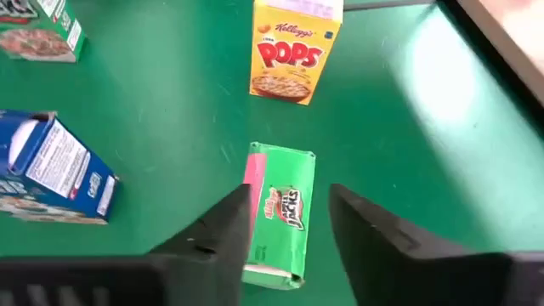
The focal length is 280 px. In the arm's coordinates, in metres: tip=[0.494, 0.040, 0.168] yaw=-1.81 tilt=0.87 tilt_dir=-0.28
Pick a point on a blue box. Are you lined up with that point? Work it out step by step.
Blue box: pixel (57, 179)
Spot straight below the gripper: (288, 219)
Error right in the picture ≈ -0.141 m
Error up in the picture ≈ 0.030 m
Picture right, in the arm's axes = (cos(yaw), sin(yaw)) = (cos(-1.81), sin(-1.81)) = (-0.237, -0.972)
Picture up, in the arm's axes = (-sin(yaw), cos(yaw)) = (0.972, -0.237)
Move = error right * picture right + error up * picture up = -0.141 * (-0.237, -0.972) + 0.030 * (0.972, -0.237) = (0.063, 0.130) m
Target = tip + move = (0.494, 0.040) + (0.063, 0.130) = (0.557, 0.170) m
Length of the move = sqrt(0.063^2 + 0.130^2) = 0.144 m
Lined up (within 0.02 m)? 0.144 >= 0.02, so no
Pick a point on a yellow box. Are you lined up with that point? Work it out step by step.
Yellow box: pixel (297, 25)
Spot straight below the gripper: (288, 219)
Error right in the picture ≈ 0.014 m
Error up in the picture ≈ 0.169 m
Picture right, in the arm's axes = (cos(yaw), sin(yaw)) = (cos(-1.81), sin(-1.81)) = (-0.237, -0.972)
Picture up, in the arm's axes = (-sin(yaw), cos(yaw)) = (0.972, -0.237)
Move = error right * picture right + error up * picture up = 0.014 * (-0.237, -0.972) + 0.169 * (0.972, -0.237) = (0.161, -0.054) m
Target = tip + move = (0.494, 0.040) + (0.161, -0.054) = (0.655, -0.014) m
Length of the move = sqrt(0.161^2 + (-0.054)^2) = 0.170 m
Lined up (within 0.02 m)? 0.170 >= 0.02, so no
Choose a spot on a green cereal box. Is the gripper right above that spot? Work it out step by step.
Green cereal box: pixel (42, 35)
Spot straight below the gripper: (288, 219)
Error right in the picture ≈ -0.242 m
Error up in the picture ≈ 0.204 m
Picture right, in the arm's axes = (cos(yaw), sin(yaw)) = (cos(-1.81), sin(-1.81)) = (-0.237, -0.972)
Picture up, in the arm's axes = (-sin(yaw), cos(yaw)) = (0.972, -0.237)
Move = error right * picture right + error up * picture up = -0.242 * (-0.237, -0.972) + 0.204 * (0.972, -0.237) = (0.256, 0.187) m
Target = tip + move = (0.494, 0.040) + (0.256, 0.187) = (0.750, 0.227) m
Length of the move = sqrt(0.256^2 + 0.187^2) = 0.317 m
Lined up (within 0.02 m)? 0.317 >= 0.02, so no
